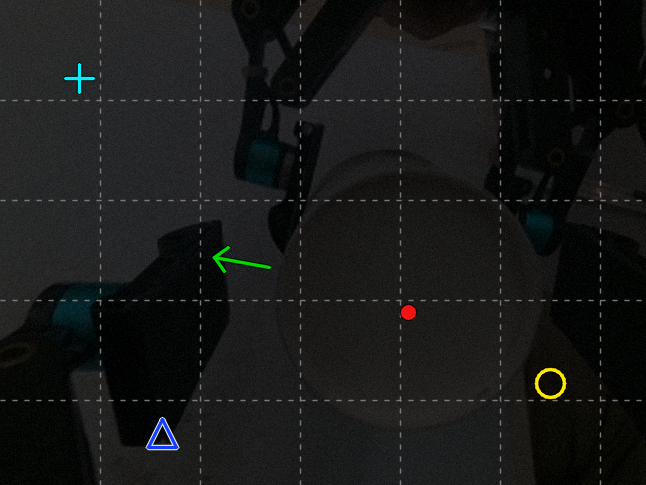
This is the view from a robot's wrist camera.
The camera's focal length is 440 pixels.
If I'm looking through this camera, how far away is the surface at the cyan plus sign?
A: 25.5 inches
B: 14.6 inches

B

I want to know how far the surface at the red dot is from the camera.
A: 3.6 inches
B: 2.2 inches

A

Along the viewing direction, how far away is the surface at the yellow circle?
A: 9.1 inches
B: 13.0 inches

B

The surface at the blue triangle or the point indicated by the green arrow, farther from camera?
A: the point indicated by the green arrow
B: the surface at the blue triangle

A

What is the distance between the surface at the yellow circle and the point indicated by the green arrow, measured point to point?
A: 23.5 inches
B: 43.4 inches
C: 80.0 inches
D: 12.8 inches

D

